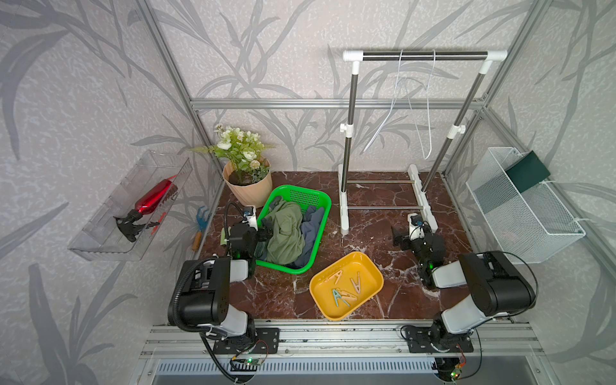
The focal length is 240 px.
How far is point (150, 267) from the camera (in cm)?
77.3
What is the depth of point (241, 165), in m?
0.97
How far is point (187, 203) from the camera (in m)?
0.99
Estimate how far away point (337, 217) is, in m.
1.05
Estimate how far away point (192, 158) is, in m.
1.02
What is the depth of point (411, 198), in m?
1.13
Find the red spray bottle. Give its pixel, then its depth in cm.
(156, 196), 68.1 cm
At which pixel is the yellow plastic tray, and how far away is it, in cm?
(347, 282), 86.4 cm
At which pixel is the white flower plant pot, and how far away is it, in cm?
(247, 169), 99.5 cm
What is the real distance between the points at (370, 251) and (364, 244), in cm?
3.4
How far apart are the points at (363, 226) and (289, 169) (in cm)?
50.6
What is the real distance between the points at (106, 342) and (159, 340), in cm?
16.7
